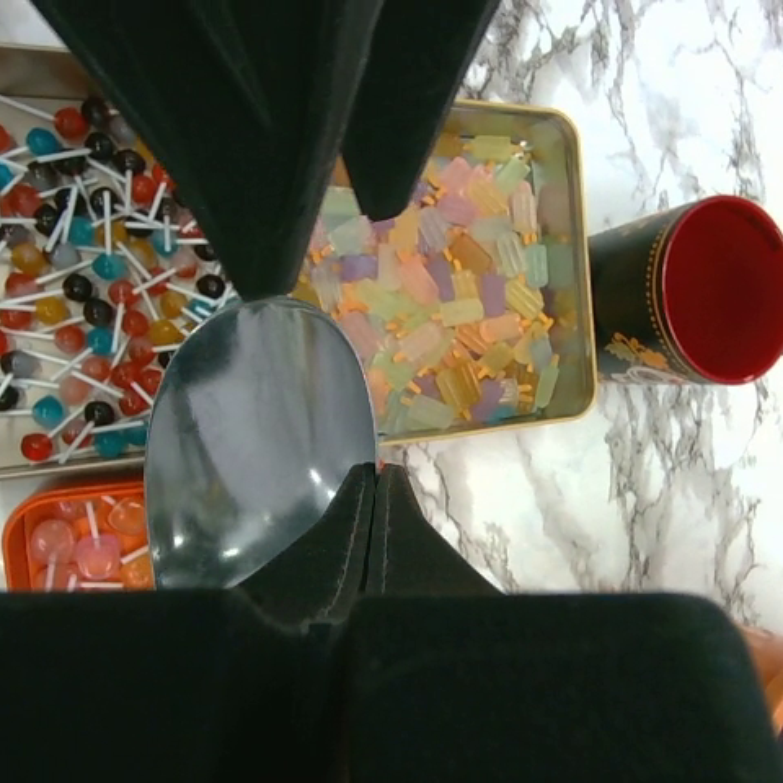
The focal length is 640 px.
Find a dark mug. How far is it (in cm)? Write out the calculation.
Location: (692, 281)
Endpoints: (665, 212), (717, 382)
Size in pixels = √((717 - 665)² + (382 - 212)²) = 178 px
Physical size ≈ 9.7 cm
Distance from the camera = focal length × physical size / size in pixels = 640 × 9.7 / 178 = 34.9 cm
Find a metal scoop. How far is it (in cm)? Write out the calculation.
Location: (261, 420)
Endpoints: (149, 442), (376, 442)
Size in pixels = 376 - 149 = 227 px
Physical size ≈ 5.5 cm
Distance from the camera = focal length × physical size / size in pixels = 640 × 5.5 / 227 = 15.5 cm
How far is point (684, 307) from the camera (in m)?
0.35
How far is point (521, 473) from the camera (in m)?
0.43
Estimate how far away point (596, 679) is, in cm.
3.1
